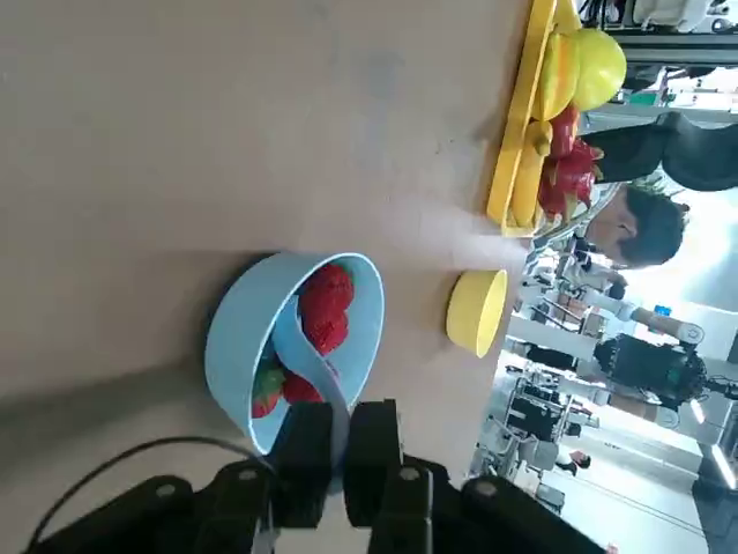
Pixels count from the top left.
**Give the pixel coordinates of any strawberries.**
326,307

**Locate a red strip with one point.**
This image doesn't seem to have a red strip in it.

